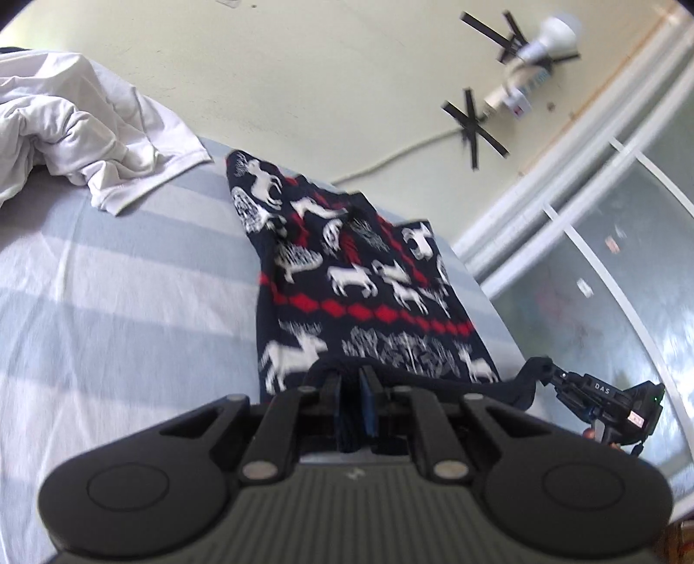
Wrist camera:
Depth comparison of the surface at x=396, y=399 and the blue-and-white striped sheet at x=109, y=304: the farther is the blue-and-white striped sheet at x=109, y=304.
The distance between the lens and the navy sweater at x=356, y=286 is 0.352 metres.
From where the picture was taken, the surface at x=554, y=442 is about 0.060 metres away.
